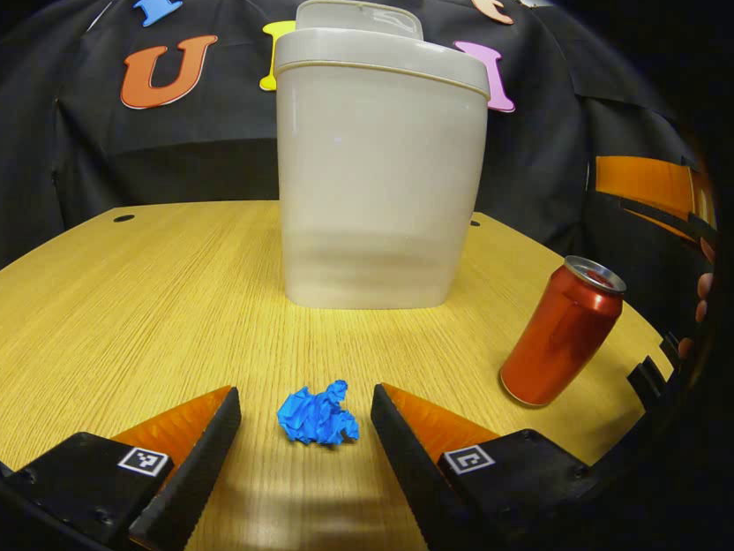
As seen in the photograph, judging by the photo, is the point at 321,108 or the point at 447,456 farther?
the point at 321,108

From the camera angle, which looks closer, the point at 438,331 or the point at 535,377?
the point at 535,377

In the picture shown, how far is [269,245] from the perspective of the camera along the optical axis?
383 millimetres

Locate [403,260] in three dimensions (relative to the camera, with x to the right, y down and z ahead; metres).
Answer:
(0.033, -0.015, 0.250)

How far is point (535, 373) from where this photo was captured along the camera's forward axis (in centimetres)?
16.0

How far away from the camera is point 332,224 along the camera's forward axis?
22.1 centimetres

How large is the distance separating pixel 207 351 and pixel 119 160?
713 mm

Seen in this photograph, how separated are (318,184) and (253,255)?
18.8 cm

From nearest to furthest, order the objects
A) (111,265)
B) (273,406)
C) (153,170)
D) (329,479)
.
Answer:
1. (329,479)
2. (273,406)
3. (111,265)
4. (153,170)

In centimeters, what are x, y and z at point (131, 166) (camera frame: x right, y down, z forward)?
(-58.1, -33.1, 48.0)

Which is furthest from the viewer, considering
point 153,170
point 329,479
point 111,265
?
point 153,170

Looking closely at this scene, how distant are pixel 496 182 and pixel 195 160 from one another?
31.15 inches

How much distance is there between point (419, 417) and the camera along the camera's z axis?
0.385ft

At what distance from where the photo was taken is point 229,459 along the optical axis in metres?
0.111

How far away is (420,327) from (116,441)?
0.794 ft

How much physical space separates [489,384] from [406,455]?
0.127 m

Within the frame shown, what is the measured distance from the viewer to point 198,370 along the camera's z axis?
164 mm

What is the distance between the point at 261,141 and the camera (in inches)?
21.43

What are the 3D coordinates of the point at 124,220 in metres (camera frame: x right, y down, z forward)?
(-0.505, -0.140, 0.424)

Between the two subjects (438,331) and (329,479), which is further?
(438,331)

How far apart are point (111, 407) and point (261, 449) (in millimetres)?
110

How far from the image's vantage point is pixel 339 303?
262 mm

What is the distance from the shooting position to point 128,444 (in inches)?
2.10
